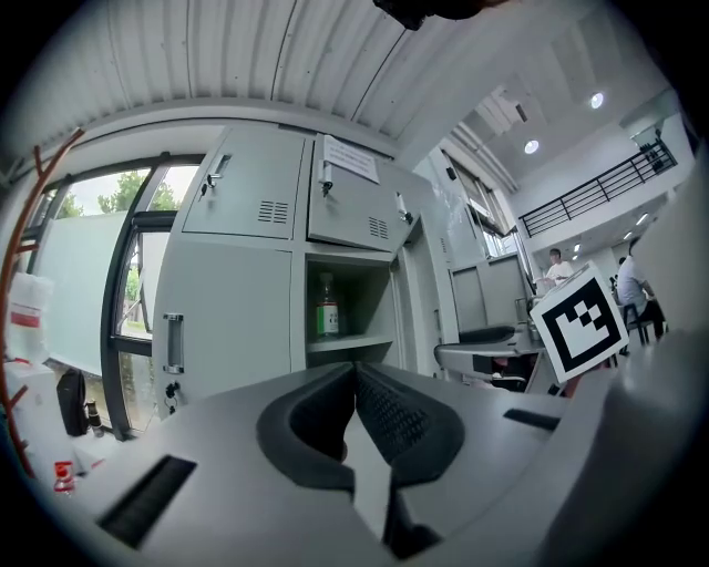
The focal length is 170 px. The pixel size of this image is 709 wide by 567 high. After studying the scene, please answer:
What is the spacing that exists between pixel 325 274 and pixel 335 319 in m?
0.143

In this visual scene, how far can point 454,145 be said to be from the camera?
3135 mm

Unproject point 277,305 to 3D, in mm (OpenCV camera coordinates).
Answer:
(-155, 51, 322)

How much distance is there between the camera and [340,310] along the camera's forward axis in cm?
79.8

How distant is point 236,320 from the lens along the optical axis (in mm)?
276

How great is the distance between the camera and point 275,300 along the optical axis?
1.058 ft

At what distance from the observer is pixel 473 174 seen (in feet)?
12.889

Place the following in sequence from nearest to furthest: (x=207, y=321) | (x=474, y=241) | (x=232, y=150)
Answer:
(x=207, y=321) → (x=232, y=150) → (x=474, y=241)

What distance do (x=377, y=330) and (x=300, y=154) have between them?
642 millimetres

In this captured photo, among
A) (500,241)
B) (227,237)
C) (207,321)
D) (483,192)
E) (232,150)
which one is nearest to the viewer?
(207,321)

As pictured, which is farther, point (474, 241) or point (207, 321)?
point (474, 241)

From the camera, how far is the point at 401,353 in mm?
421

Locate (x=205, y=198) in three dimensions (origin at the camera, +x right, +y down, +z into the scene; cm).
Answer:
(-36.1, -19.9, 30.5)

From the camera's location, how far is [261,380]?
0.269 m

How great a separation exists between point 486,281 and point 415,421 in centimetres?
62.7

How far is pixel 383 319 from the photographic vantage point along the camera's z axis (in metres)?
0.531

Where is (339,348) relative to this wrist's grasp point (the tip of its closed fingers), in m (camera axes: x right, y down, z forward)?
(-0.043, 0.115, 0.287)

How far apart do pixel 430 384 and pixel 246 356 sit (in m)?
0.323

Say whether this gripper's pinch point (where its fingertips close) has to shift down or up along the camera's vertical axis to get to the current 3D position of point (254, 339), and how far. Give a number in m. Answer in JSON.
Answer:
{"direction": "down", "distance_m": 0.060}

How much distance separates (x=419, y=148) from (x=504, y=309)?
1639 millimetres

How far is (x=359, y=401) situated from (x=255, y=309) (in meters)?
0.283

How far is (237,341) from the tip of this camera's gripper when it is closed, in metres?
0.282

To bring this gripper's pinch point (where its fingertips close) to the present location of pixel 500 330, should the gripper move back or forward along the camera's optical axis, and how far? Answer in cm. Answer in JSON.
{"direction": "forward", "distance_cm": 6.1}

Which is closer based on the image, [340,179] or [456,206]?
[340,179]

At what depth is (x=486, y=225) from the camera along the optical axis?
3.000 m

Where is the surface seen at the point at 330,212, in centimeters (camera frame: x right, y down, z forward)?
(-5.9, -17.3, 40.6)

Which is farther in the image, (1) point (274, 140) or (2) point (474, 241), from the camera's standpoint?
(2) point (474, 241)
